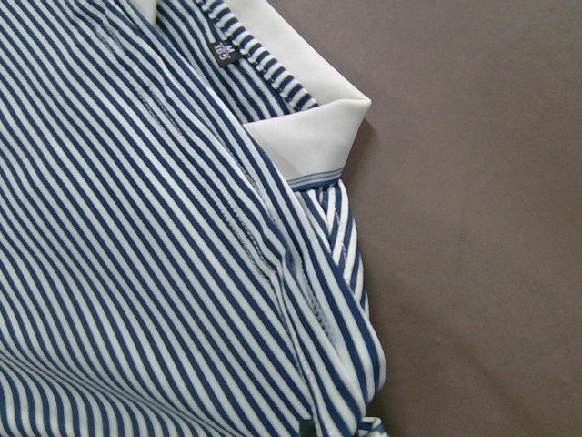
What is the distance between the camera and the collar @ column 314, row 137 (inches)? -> 8.5 inches
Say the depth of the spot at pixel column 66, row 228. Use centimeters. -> 23.6 centimeters
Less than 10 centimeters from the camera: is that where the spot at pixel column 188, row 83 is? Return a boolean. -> false
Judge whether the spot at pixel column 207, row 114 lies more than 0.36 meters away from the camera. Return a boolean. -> false
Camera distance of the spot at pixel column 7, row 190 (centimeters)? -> 24.8 centimeters
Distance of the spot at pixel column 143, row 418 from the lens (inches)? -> 8.4 inches
